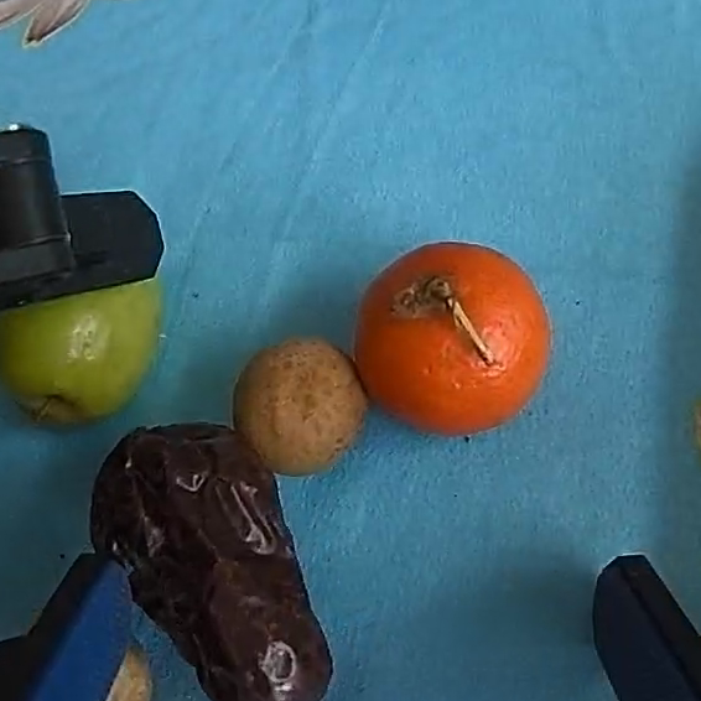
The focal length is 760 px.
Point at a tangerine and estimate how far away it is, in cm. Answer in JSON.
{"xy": [453, 337], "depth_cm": 12.5}
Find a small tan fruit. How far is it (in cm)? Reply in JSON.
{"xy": [299, 405], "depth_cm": 13.4}
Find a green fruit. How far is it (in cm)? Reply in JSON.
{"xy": [76, 347], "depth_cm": 14.5}
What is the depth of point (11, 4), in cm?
26.5
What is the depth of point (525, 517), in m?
0.131
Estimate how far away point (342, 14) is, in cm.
21.2
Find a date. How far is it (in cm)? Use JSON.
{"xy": [212, 582], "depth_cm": 11.6}
